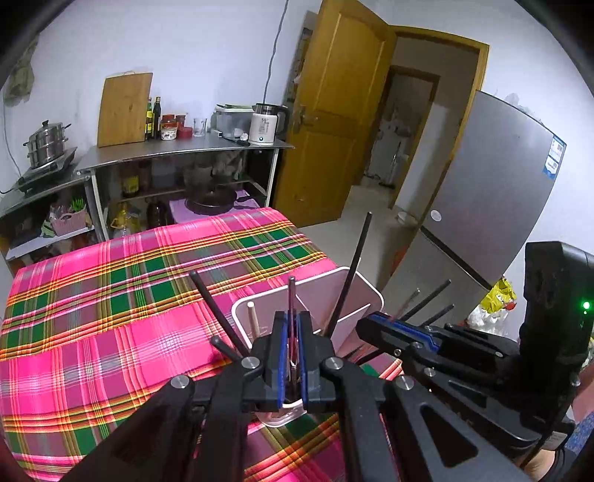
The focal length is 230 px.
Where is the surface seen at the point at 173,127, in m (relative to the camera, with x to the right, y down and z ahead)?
(-0.715, -0.779, 1.042)

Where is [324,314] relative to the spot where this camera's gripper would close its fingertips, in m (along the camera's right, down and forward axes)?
(0.038, 0.037, 0.154)

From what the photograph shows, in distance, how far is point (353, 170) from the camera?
1884 millimetres

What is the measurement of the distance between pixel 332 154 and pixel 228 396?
1.771m

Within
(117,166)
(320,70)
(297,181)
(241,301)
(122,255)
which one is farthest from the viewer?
(297,181)

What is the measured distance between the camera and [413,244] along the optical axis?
1.068 meters

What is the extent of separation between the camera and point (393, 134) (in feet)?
10.211

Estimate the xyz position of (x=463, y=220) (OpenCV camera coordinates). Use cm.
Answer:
(75.6, -17.5, 80.8)

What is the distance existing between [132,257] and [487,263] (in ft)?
4.041

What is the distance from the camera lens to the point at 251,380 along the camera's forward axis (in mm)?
74

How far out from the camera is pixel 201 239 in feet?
1.514

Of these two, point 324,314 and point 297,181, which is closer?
point 324,314

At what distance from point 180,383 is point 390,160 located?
164.49 inches

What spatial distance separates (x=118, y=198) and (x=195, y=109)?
2.394 ft

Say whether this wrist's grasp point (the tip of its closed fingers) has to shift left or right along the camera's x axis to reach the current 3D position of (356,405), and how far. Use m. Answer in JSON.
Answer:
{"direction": "right", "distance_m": 0.019}

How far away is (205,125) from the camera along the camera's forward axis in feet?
3.951

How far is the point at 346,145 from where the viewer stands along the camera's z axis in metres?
1.616

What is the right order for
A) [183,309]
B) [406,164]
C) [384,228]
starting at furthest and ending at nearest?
[406,164] → [384,228] → [183,309]

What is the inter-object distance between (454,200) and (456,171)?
13.5cm

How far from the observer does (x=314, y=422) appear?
23.2cm

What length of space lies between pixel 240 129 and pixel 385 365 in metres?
1.386

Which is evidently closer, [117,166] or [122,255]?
[122,255]

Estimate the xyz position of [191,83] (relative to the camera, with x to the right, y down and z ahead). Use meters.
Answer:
(-0.637, -1.086, 0.984)

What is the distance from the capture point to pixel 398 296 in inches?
47.48

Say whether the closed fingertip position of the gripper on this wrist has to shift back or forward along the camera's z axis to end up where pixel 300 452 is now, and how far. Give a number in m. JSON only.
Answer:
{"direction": "forward", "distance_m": 0.067}

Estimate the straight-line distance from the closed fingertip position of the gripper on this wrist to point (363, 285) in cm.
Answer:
14.2
